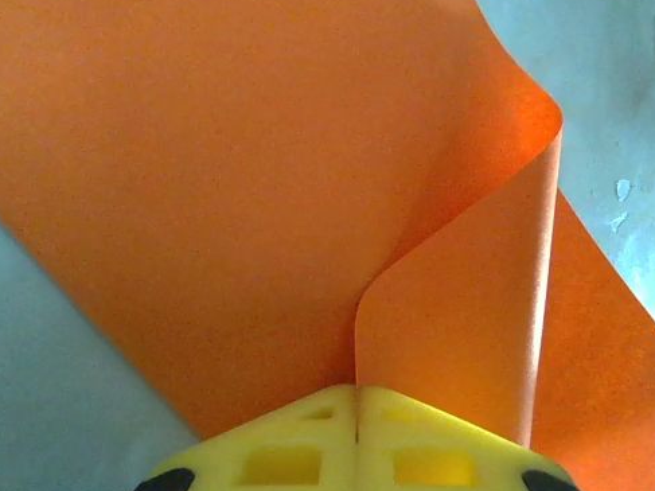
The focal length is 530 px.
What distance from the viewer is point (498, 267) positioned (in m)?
0.105

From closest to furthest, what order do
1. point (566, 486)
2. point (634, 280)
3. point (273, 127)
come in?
point (566, 486) < point (273, 127) < point (634, 280)

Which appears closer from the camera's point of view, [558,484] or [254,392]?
[558,484]

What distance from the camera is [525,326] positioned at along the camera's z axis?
0.108 meters

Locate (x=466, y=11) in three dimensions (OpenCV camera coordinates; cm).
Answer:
(3.0, -5.1, 11.2)

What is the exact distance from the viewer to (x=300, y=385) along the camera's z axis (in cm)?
9.2

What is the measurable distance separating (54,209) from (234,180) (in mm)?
26

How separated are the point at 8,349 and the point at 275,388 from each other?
1.55 inches

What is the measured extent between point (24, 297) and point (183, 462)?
0.094 ft

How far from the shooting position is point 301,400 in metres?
0.085

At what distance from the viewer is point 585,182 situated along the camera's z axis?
14.4 cm

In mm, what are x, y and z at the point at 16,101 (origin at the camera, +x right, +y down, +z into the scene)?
(-38, -18, 66)

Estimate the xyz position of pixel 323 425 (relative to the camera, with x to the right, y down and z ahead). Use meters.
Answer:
(-0.001, 0.026, 0.077)

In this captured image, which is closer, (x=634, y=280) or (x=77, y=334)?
(x=77, y=334)

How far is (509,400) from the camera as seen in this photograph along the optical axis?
106 millimetres

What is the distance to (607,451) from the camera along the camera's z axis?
0.147 metres

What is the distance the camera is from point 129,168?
0.242ft

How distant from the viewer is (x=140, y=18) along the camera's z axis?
0.240ft

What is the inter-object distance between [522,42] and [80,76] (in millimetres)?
100

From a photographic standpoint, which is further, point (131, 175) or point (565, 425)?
point (565, 425)

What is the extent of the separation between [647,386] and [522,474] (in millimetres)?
112

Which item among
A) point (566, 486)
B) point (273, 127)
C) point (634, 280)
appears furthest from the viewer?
point (634, 280)
